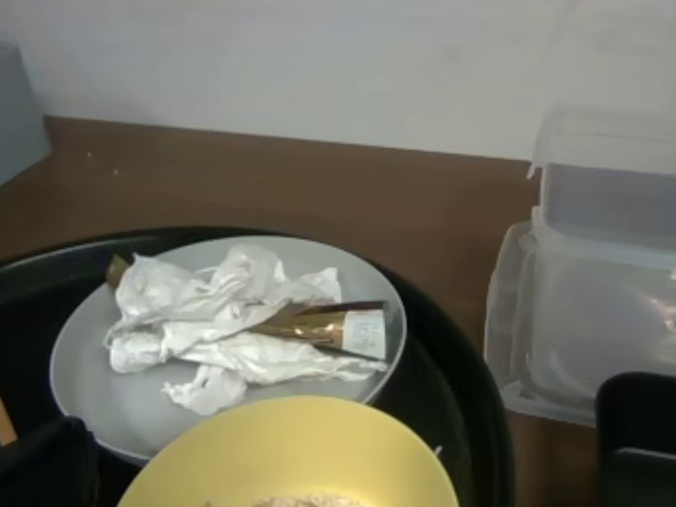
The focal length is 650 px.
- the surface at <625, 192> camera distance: 0.43 meters
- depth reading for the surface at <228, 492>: 0.27 meters
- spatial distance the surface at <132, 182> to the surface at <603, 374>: 0.43 meters
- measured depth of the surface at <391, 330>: 0.38 meters
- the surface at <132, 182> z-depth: 0.58 meters
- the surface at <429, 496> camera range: 0.25 meters
